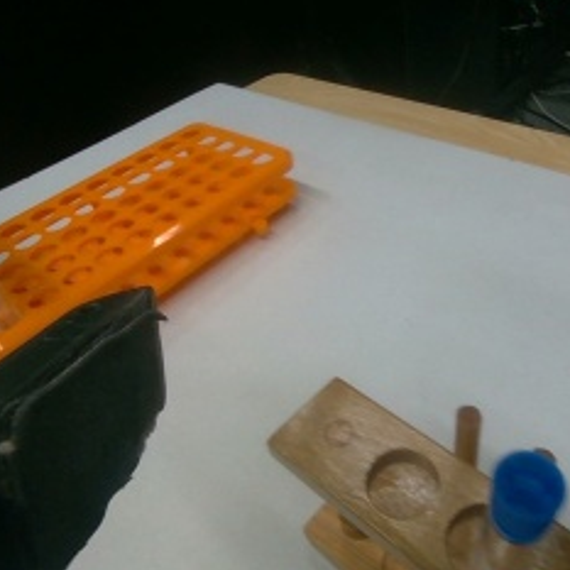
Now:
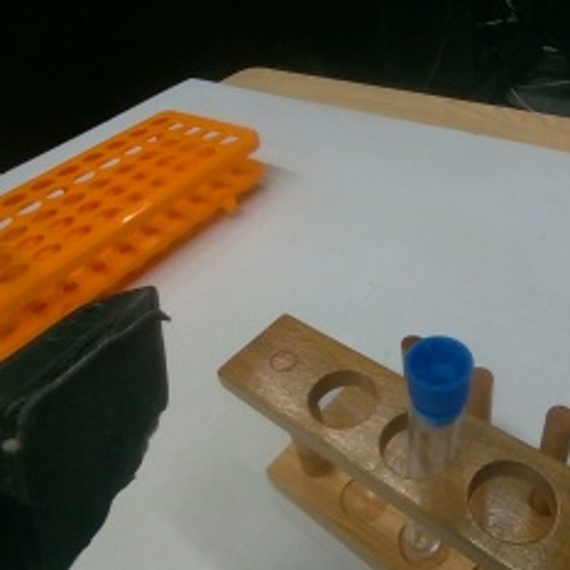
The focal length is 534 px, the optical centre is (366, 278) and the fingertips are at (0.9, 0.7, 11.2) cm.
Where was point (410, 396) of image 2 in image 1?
[493, 512]
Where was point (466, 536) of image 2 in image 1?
out of view
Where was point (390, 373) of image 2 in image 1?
[448, 454]
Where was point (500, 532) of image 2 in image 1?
out of view
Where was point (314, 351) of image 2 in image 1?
[370, 423]
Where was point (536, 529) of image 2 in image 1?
out of view
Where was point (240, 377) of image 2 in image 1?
[293, 451]
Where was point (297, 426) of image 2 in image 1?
[357, 514]
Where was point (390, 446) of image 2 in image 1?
[452, 539]
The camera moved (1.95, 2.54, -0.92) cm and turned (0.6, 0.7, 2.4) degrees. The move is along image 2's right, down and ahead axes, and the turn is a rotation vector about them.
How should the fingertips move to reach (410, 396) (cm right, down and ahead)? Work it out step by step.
In image 1: (493, 512)
Lens distortion: small
Without the rotation = (493, 512) rotated by (-0.6, -0.7, -2.4) degrees = (497, 513)
Disparity in y = 513 - 396 = 117 px
Pixels from centre = 513 - 278 = 235 px
Depth = (focal length * move down - pixels from centre * move ahead) / disparity = (534 * 2.54 - 235 * (-0.92)) / 117 = (1356.36 - (-216.2)) / 117 = 1572.56 / 117 = 13.4 cm
Right of the camera = (x - centre x) * depth / focal length = (410 - 366) * 13.4 / 534 = 1.1 cm
Down from the camera = (y - centre y) * depth / focal length = (396 - 278) * 13.4 / 534 = 3.0 cm
From the fingertips = (right, down, depth) - fingertips = (1.1, 3.0, 13.4) - (0.9, 0.7, 11.2) = (0.2, 2.3, 2.2) cm
Would the fingertips close on that exact spot? no
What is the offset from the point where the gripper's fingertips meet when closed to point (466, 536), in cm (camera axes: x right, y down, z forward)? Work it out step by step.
In image 1: out of view, so can't triangulate
Depth: about 13.5 cm
Right of the camera = (x - centre x) * depth / focal length = (466 - 366) * 13.5 / 534 = 2.5 cm
Down from the camera = (y - centre y) * depth / focal length = (536 - 278) * 13.5 / 534 = 6.5 cm
From the fingertips = (right, down, depth) - fingertips = (2.5, 6.5, 13.5) - (0.9, 0.7, 11.2) = (1.6, 5.8, 2.3) cm
Would the fingertips close on that exact spot? no
